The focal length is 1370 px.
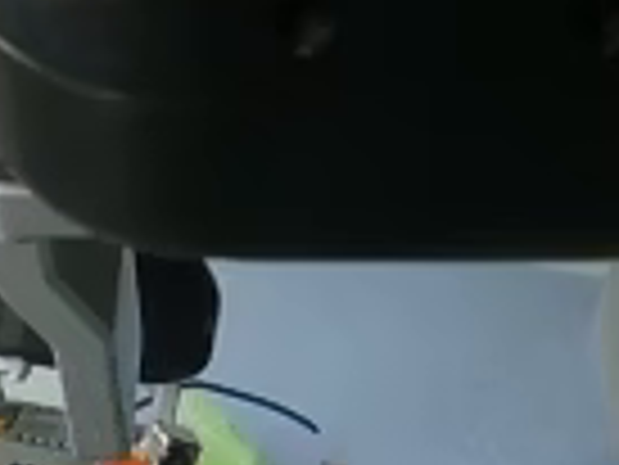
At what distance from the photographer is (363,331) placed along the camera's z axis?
3.248 ft

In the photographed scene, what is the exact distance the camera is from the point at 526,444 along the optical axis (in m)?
0.888

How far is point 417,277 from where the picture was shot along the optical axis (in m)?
1.114

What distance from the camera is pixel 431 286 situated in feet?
3.609

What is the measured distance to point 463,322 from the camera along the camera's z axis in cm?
105.0

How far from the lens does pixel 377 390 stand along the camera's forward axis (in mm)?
907
